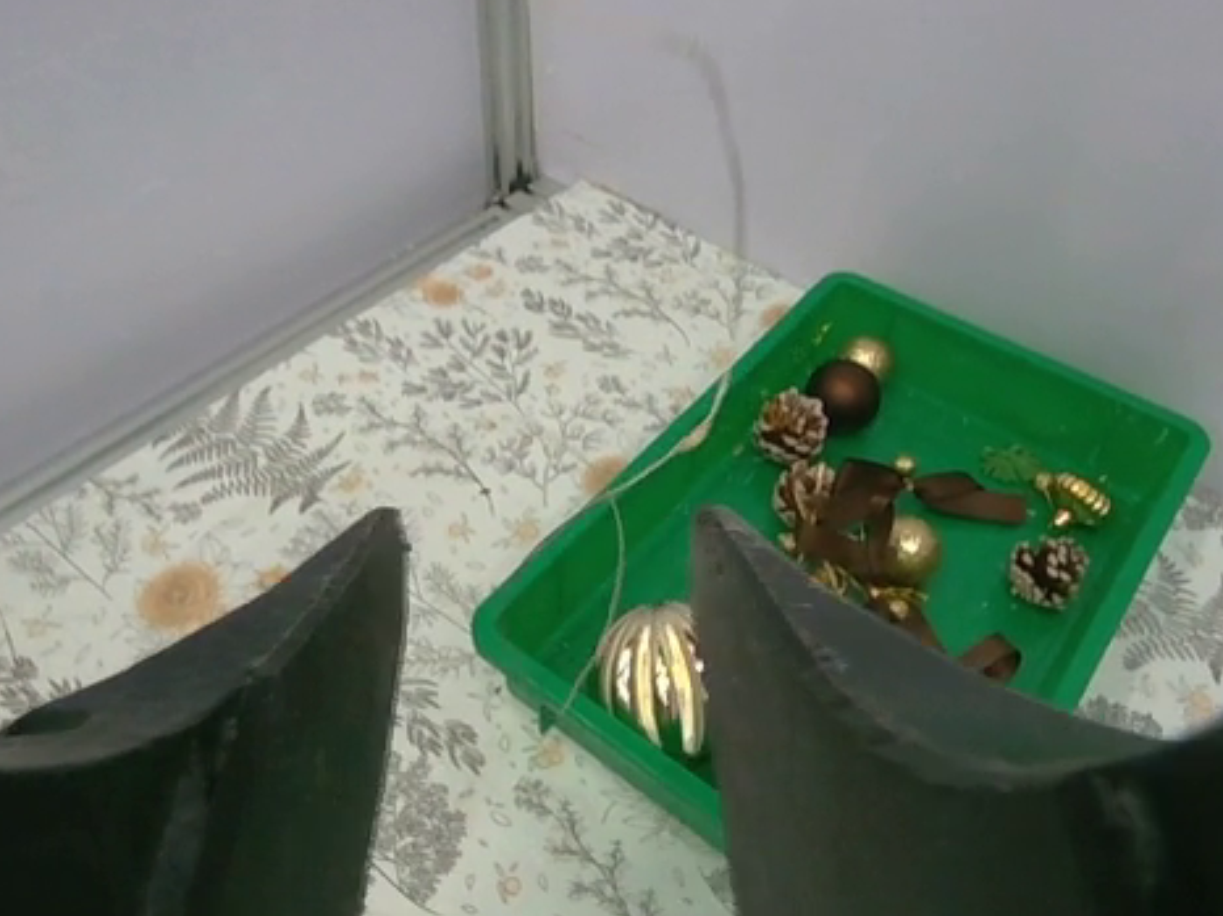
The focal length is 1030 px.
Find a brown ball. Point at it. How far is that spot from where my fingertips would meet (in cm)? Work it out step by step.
Where the fingertips would meet: pixel (541, 539), depth ~ 14.9 cm
Brown ball: pixel (849, 392), depth ~ 63.7 cm
Forward = object depth - fingertip depth = 63.7 - 14.9 = 48.8 cm
Right of the fingertips ~ 18.5 cm
Down from the fingertips ~ -2.7 cm
Straight-line distance = sqrt(forward**2 + right**2 + down**2) = sqrt(48.8**2 + 18.5**2 + (-2.7)**2) = 52.3 cm
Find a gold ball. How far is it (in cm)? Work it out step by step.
Location: (914, 539)
Opposite edges: (911, 586), (917, 518)
Size in pixels = sqrt((917 - 911)**2 + (586 - 518)**2) = 68 px
Real size ~ 3.7 cm
Depth = focal length * real size / size in pixels = 1030 * 3.7 / 68 = 56.0 cm
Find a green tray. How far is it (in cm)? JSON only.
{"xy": [967, 392], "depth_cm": 66.3}
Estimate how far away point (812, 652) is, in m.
0.090
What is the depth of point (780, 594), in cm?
10.6
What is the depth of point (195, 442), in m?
0.669
